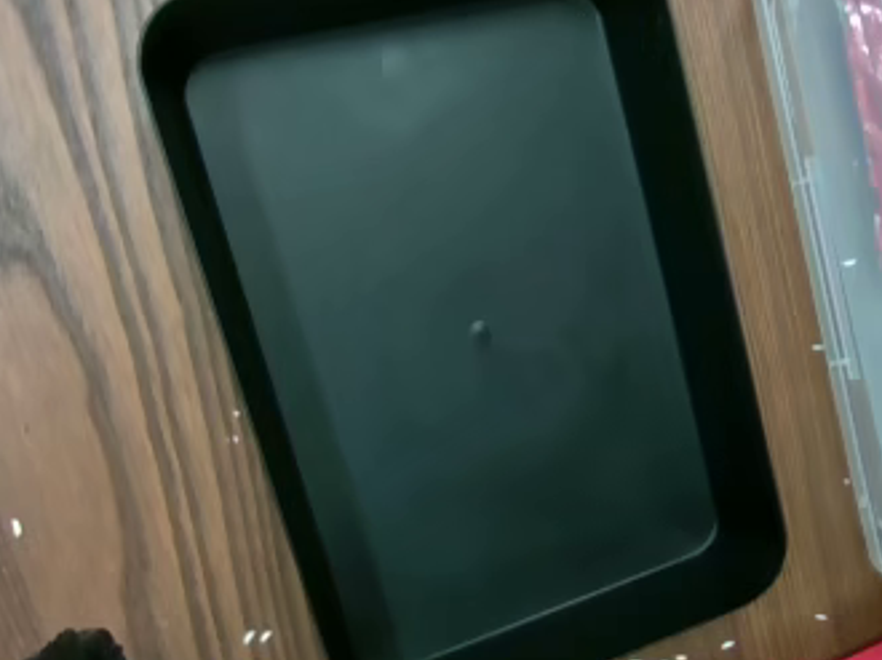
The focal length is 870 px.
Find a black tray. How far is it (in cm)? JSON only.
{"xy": [420, 105], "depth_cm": 34.0}
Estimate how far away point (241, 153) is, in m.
0.322
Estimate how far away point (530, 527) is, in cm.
36.8
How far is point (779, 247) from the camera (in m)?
0.394
